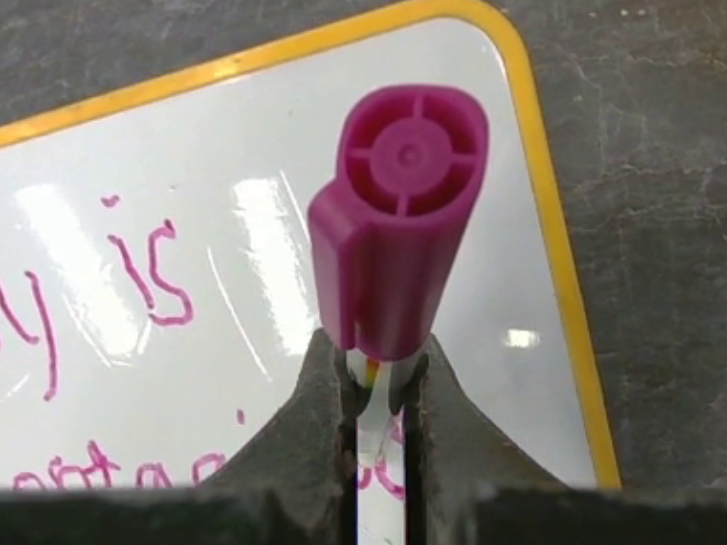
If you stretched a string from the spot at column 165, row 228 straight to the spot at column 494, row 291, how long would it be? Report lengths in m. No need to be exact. My estimate is 0.09 metres.
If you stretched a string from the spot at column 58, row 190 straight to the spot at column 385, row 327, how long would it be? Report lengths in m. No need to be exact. My estimate is 0.17 metres.
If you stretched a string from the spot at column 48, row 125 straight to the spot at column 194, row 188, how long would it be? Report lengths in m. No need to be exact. My estimate is 0.05 metres.
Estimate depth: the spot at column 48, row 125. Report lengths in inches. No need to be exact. Close to 9 inches.
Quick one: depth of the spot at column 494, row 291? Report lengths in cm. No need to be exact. The camera is 19 centimetres from the spot at column 494, row 291.
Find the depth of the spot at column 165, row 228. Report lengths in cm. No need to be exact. It's about 21 centimetres away.
